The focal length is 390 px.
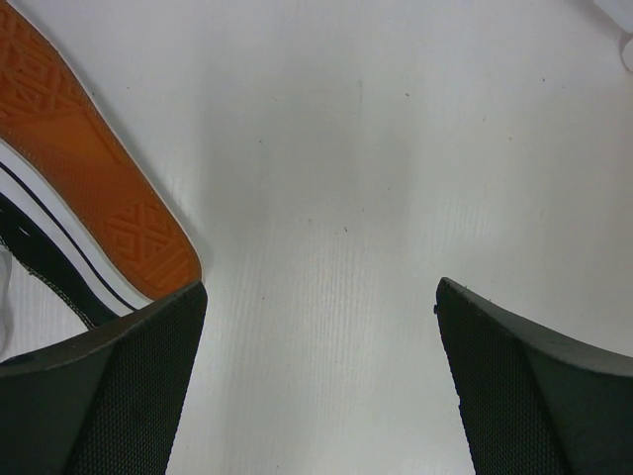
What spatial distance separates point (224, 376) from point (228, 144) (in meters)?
0.167

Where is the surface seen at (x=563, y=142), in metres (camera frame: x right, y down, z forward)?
(0.209, -0.084, 0.333)

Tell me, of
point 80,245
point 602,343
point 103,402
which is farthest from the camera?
point 602,343

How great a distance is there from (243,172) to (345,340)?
0.150m

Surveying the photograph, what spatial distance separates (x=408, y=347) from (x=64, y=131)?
11.07 inches

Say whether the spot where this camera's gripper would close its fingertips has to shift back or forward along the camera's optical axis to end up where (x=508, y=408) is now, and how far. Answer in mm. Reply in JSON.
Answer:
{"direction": "back", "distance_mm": 59}

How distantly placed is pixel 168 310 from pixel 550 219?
336 millimetres

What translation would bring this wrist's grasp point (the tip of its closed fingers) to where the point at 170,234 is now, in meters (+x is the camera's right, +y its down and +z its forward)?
(-0.092, -0.022, 0.091)

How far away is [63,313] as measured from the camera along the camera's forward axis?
253 millimetres

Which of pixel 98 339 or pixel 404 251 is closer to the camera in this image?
pixel 98 339

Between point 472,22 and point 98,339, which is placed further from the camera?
point 472,22

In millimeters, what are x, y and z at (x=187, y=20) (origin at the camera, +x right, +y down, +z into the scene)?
(-88, -143, 250)

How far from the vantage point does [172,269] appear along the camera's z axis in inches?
8.95

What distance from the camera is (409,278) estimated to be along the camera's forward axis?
31.2 cm

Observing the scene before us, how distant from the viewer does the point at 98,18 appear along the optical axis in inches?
9.37

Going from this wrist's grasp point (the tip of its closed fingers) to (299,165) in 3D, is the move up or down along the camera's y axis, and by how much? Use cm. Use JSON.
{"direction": "up", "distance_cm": 7.1}

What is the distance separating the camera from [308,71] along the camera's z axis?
27.3 centimetres

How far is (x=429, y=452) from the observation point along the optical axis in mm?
337

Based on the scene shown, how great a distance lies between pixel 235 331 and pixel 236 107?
158mm

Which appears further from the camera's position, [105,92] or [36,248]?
[105,92]

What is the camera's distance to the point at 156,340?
106 mm

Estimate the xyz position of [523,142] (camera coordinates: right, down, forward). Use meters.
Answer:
(0.169, -0.081, 0.323)

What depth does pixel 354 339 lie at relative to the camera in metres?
0.306

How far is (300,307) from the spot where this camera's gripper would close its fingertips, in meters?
0.148

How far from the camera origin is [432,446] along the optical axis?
1.106ft

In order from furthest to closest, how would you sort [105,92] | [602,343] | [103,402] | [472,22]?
1. [602,343]
2. [472,22]
3. [105,92]
4. [103,402]

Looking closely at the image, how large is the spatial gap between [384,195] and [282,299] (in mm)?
110
